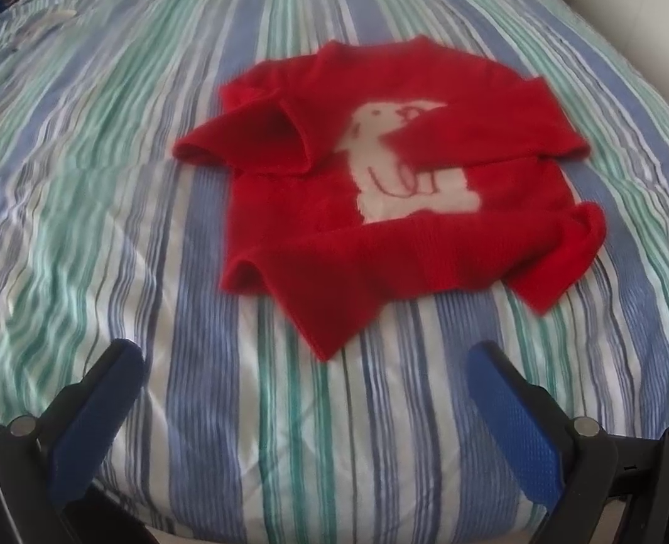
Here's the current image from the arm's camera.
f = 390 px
Between the surface at 487,438 and the surface at 223,200, the one lying at greater depth is the surface at 223,200.
The picture puts the surface at 300,379 at a depth of 252 millimetres.
Of the pair the surface at 344,198 and the surface at 443,69, the one farther out is the surface at 443,69.
Along the camera's viewing axis, the surface at 29,31 is 594 millimetres out.
From the lens, the surface at 112,10 is about 581 millimetres away.
distance from the surface at 223,200 to the surface at 344,198 is roughly 107 millimetres
